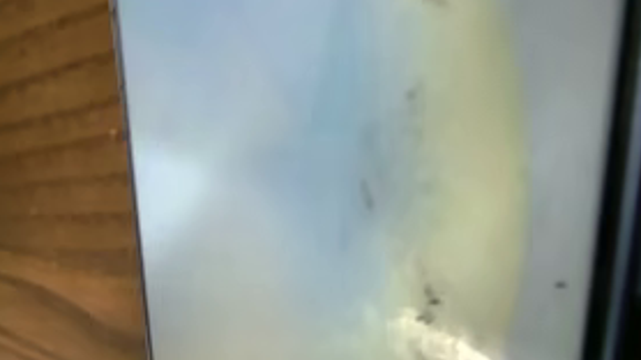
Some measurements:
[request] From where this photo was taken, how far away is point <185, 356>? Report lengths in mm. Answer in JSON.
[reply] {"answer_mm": 116}
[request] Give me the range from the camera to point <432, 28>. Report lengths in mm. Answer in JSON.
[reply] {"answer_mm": 82}
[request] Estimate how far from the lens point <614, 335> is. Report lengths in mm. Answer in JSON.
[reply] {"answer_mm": 84}
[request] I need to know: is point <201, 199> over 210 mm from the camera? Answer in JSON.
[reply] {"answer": false}
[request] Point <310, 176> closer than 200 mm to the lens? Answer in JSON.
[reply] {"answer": true}
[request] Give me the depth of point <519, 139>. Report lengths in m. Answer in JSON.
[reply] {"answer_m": 0.080}
